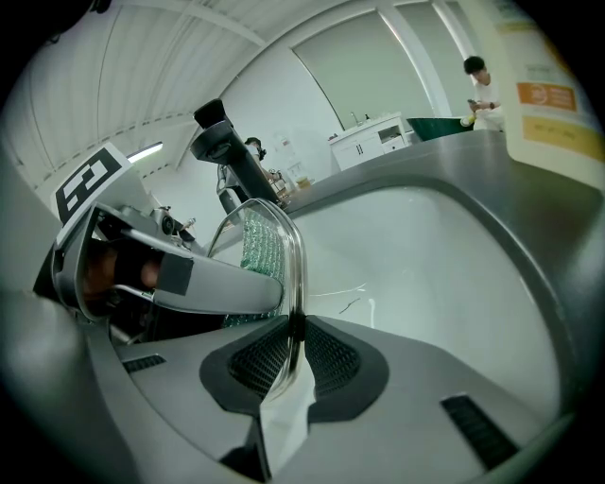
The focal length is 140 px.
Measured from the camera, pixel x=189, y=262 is 6.4 centimeters away.
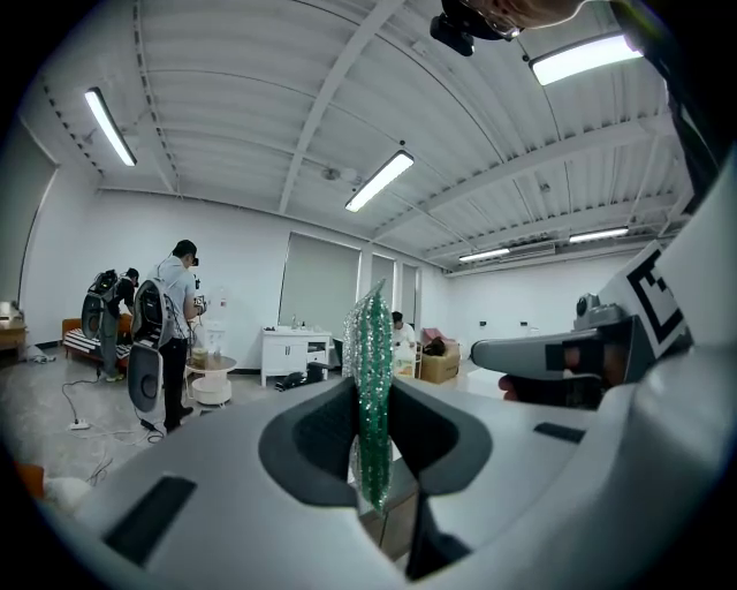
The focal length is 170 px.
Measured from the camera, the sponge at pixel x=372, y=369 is 8.9 centimeters away.
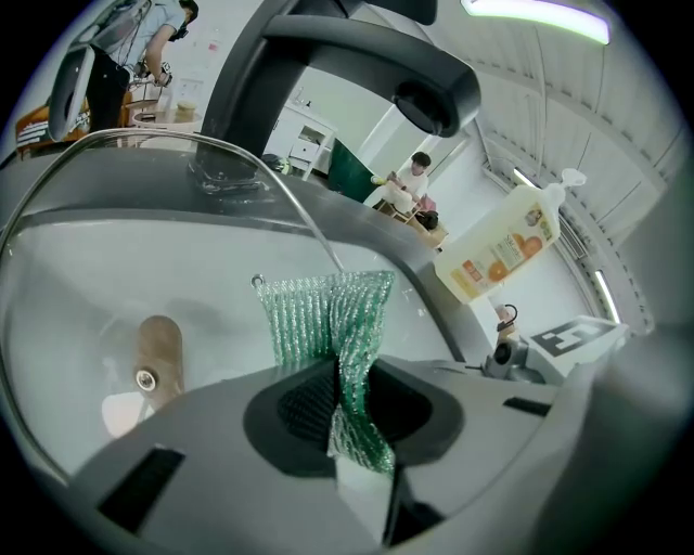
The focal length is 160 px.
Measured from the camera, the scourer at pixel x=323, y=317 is 10.1 centimeters away.
